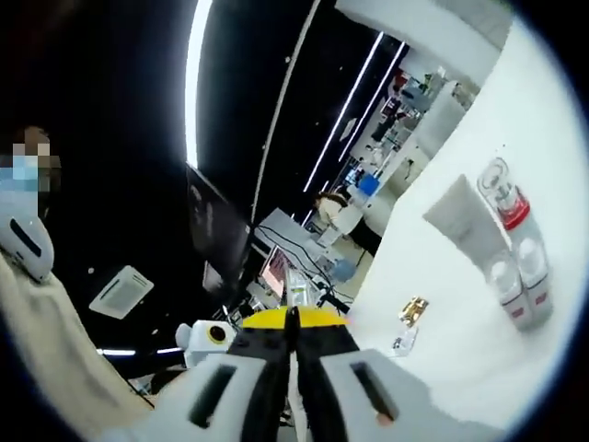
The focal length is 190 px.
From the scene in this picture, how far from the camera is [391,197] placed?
8.515ft

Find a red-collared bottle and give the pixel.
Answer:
[512, 221]

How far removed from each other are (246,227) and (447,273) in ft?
1.73

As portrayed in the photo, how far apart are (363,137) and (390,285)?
554.7 centimetres

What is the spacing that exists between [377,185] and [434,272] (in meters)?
2.67

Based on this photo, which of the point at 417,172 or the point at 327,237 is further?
the point at 327,237

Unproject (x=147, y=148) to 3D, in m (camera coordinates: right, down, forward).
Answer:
(-1.488, -0.737, 1.469)

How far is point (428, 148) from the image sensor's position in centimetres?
89.5

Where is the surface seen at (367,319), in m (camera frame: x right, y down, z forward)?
(0.214, 0.285, 0.472)

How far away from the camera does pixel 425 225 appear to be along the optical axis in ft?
1.70

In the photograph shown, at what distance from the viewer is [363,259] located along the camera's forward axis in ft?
11.95

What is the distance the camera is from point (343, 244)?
3.93 metres

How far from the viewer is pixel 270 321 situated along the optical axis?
87 millimetres

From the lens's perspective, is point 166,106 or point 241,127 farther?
point 241,127

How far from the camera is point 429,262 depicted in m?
0.38

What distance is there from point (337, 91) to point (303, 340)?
4609 mm

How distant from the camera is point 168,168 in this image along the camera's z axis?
6.091 ft

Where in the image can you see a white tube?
(465, 226)

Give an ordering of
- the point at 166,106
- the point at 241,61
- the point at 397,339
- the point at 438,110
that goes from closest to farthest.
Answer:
the point at 397,339, the point at 438,110, the point at 166,106, the point at 241,61
